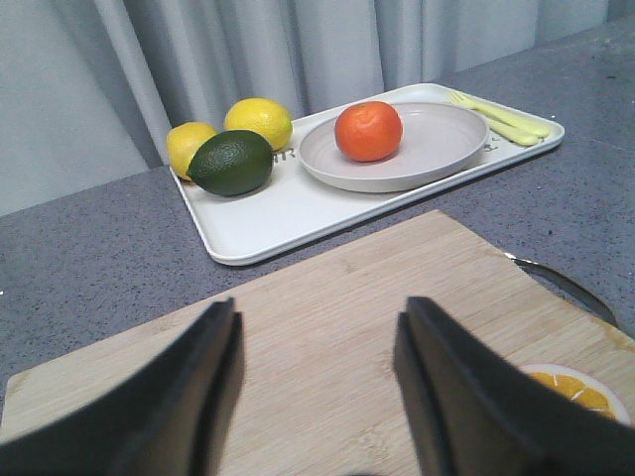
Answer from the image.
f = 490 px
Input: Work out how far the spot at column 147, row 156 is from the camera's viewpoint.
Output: 62.6 centimeters
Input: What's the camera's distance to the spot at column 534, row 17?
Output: 79.2 centimeters
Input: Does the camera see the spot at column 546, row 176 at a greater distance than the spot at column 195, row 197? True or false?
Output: false
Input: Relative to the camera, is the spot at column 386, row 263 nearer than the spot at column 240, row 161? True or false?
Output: true
